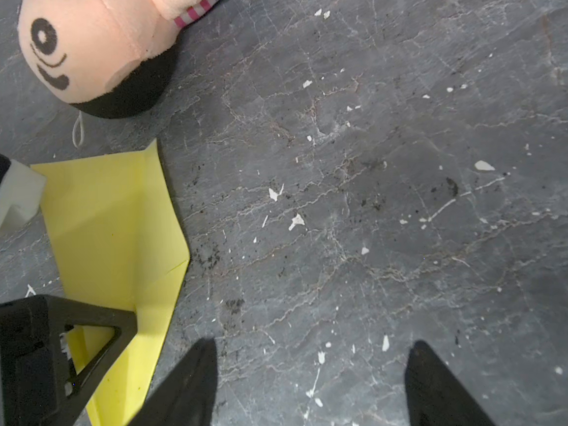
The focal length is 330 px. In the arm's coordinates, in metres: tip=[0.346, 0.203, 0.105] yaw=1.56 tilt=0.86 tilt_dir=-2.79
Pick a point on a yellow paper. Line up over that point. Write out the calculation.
Yellow paper: at (113, 229)
Spot straight below the gripper: (374, 321)
Gap right in the picture ≈ -0.178 m
Gap up in the picture ≈ 0.052 m
Picture right, in the arm's axes = (cos(yaw), sin(yaw)) = (cos(1.56), sin(1.56)) = (0.011, 1.000)
Picture up, in the arm's axes = (-sin(yaw), cos(yaw)) = (-1.000, 0.011)
Move = gap right · picture right + gap up · picture up = -0.178 · (0.011, 1.000) + 0.052 · (-1.000, 0.011) = (-0.054, -0.177) m
Target = tip + move = (0.346, 0.203) + (-0.054, -0.177) = (0.292, 0.026) m
Length of the move = √((-0.054)² + (-0.177)²) = 0.185 m
Lined up to begin with (within 0.02 m)? 0.185 ≥ 0.02, so no
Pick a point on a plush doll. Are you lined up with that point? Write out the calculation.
Plush doll: at (110, 2)
Spot straight below the gripper: (374, 321)
Gap right in the picture ≈ -0.145 m
Gap up in the picture ≈ 0.180 m
Picture right, in the arm's axes = (cos(yaw), sin(yaw)) = (cos(1.56), sin(1.56)) = (0.011, 1.000)
Picture up, in the arm's axes = (-sin(yaw), cos(yaw)) = (-1.000, 0.011)
Move = gap right · picture right + gap up · picture up = -0.145 · (0.011, 1.000) + 0.180 · (-1.000, 0.011) = (-0.182, -0.143) m
Target = tip + move = (0.346, 0.203) + (-0.182, -0.143) = (0.164, 0.060) m
Length of the move = √((-0.182)² + (-0.143)²) = 0.231 m
Lined up (within 0.02 m)? 0.231 ≥ 0.02, so no
